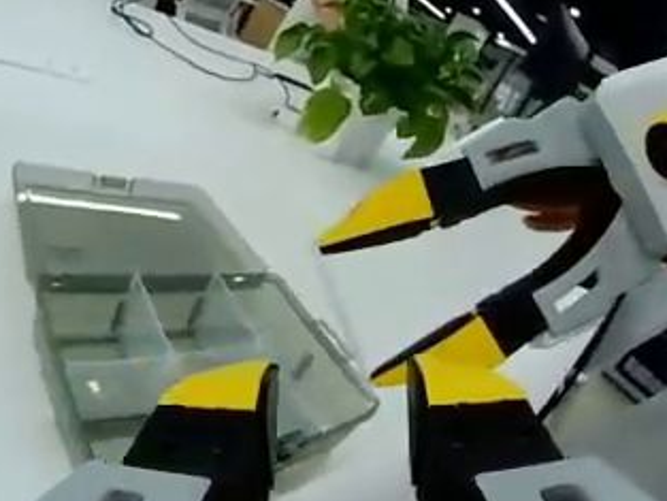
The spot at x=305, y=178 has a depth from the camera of 606mm.
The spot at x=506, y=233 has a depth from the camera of 967mm.
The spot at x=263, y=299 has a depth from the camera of 297mm.
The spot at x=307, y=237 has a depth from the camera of 471mm.
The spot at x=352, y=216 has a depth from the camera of 168mm.
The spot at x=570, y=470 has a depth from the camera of 64mm.
